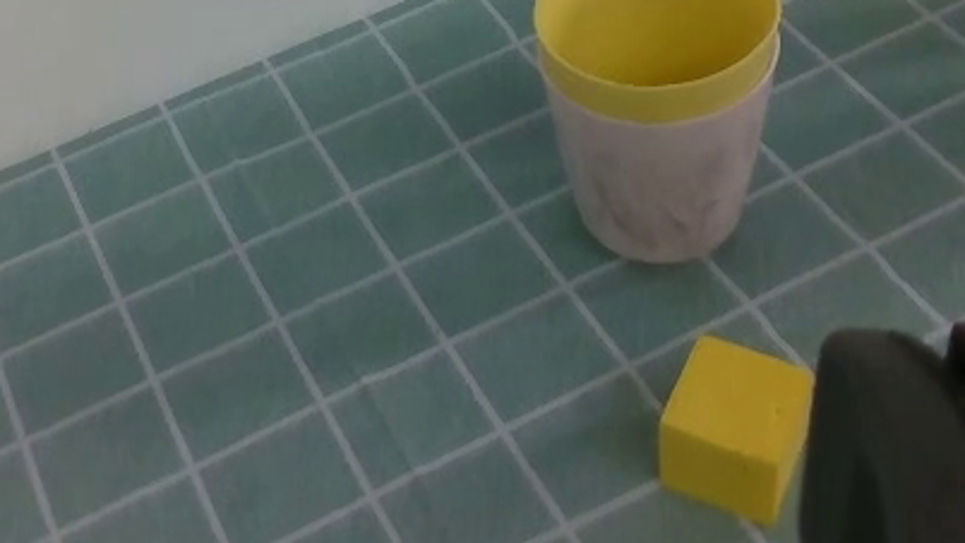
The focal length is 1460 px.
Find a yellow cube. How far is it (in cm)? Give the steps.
Pixel: (735, 419)
Endpoints: (707, 501), (760, 354)
Size in pixels = sqrt((760 - 707)^2 + (501 - 354)^2) = 156 px
True size ≈ 4.8 cm
Distance from the camera = focal length * true size / size in pixels = 1460 * 4.8 / 156 = 44.9 cm
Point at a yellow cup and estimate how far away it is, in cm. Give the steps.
Pixel: (656, 22)
Endpoints: (536, 26), (776, 26)
Size in pixels = 776 - 536 = 240 px
True size ≈ 7.8 cm
Distance from the camera = focal length * true size / size in pixels = 1460 * 7.8 / 240 = 47.5 cm
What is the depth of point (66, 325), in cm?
55.1
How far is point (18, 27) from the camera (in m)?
0.579
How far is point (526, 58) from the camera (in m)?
0.621
